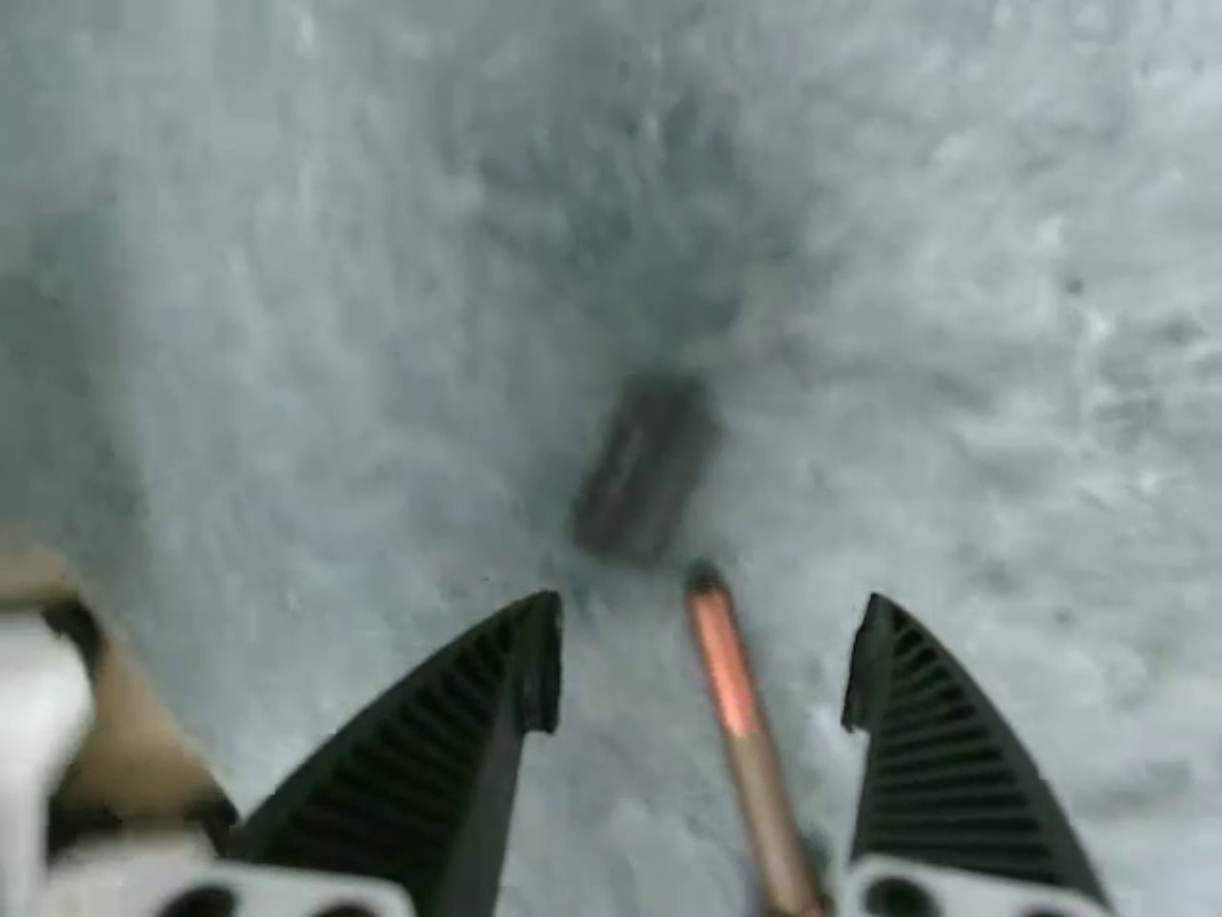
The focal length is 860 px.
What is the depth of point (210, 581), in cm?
18.0
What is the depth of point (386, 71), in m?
0.18
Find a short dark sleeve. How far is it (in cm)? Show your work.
Location: (646, 467)
Edge pixels: (609, 558), (684, 375)
Apparent size = sqrt((684 - 609)^2 + (558 - 375)^2) = 198 px
True size: about 4.1 cm
Depth = focal length * true size / apparent size = 860 * 4.1 / 198 = 17.8 cm
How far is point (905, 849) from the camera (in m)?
0.08
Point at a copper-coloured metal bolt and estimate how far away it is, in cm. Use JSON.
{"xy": [737, 707], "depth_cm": 17.1}
